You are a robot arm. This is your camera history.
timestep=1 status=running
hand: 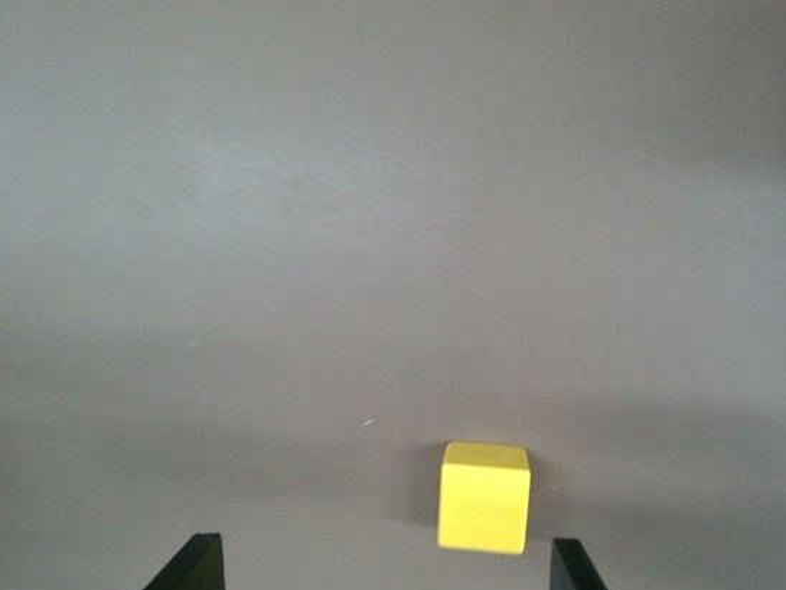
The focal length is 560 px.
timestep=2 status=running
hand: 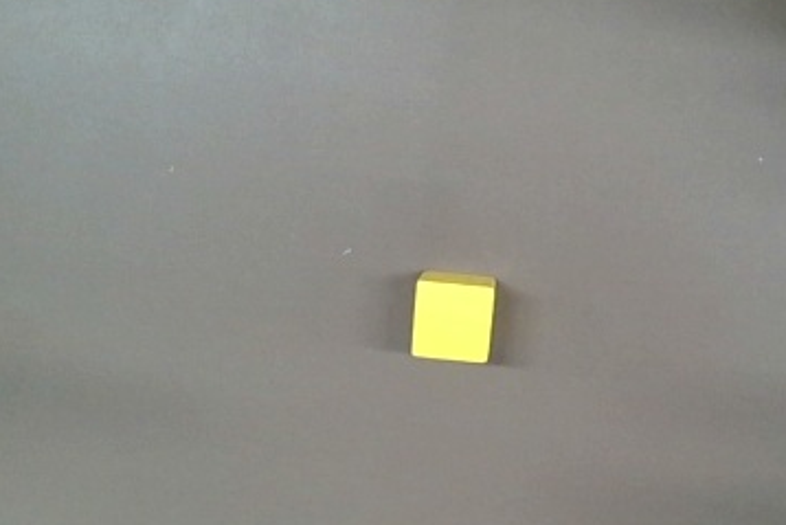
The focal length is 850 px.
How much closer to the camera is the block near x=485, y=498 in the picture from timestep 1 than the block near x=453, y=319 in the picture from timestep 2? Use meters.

0.227

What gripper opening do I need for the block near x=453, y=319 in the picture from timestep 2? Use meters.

0.054

